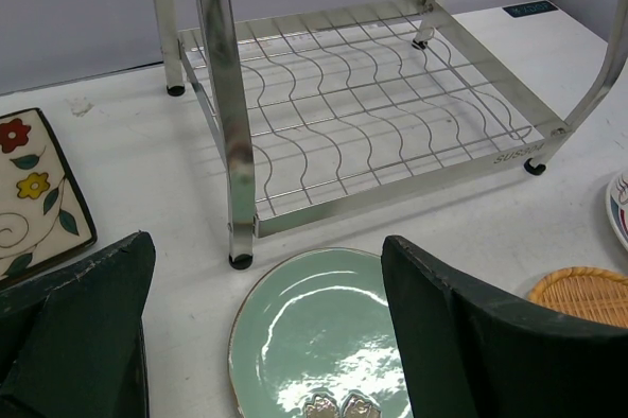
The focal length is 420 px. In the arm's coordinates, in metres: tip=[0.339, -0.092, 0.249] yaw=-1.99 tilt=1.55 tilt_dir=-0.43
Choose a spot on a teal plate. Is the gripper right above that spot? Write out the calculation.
Teal plate: at (317, 376)
Spot straight below the gripper: (248, 395)
Error right in the picture ≈ 0.056 m
Error up in the picture ≈ 0.016 m
Picture right, in the arm's axes = (cos(yaw), sin(yaw)) = (cos(-1.99), sin(-1.99)) = (-0.407, -0.913)
Picture up, in the arm's axes = (-sin(yaw), cos(yaw)) = (0.913, -0.407)
Move = error right · picture right + error up · picture up = 0.056 · (-0.407, -0.913) + 0.016 · (0.913, -0.407) = (-0.008, -0.058) m
Target = tip + move = (0.339, -0.092) + (-0.008, -0.058) = (0.331, -0.150) m
Distance to move = √((-0.008)² + (-0.058)²) = 0.059 m
Lined up (within 0.02 m)? 0.059 ≥ 0.02, so no
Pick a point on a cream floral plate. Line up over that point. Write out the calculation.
Cream floral plate: at (18, 211)
Spot straight below the gripper: (248, 395)
Error right in the picture ≈ -0.237 m
Error up in the picture ≈ 0.160 m
Picture right, in the arm's axes = (cos(yaw), sin(yaw)) = (cos(-1.99), sin(-1.99)) = (-0.407, -0.913)
Picture up, in the arm's axes = (-sin(yaw), cos(yaw)) = (0.913, -0.407)
Move = error right · picture right + error up · picture up = -0.237 · (-0.407, -0.913) + 0.160 · (0.913, -0.407) = (0.243, 0.151) m
Target = tip + move = (0.339, -0.092) + (0.243, 0.151) = (0.582, 0.059) m
Distance to move = √(0.243² + 0.151²) = 0.286 m
Lined up before the move (within 0.02 m)? 0.286 ≥ 0.02, so no
